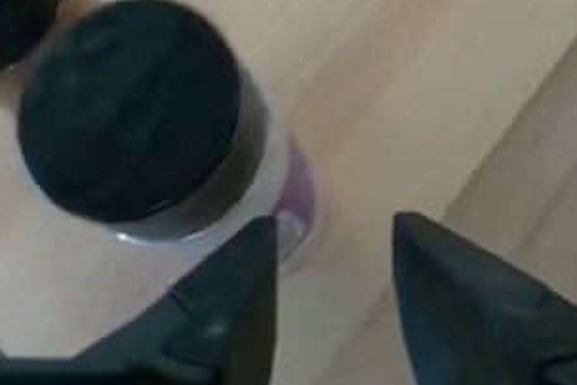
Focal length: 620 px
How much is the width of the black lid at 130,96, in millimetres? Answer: 42 millimetres
